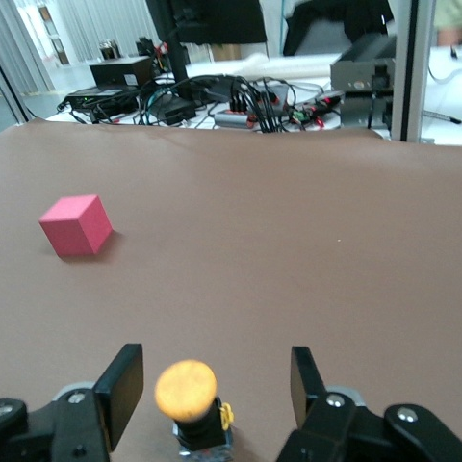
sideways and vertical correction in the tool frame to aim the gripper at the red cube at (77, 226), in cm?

left by 19.7 centimetres, up by 4.6 centimetres

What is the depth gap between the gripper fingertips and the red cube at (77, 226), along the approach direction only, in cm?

about 31.5 centimetres

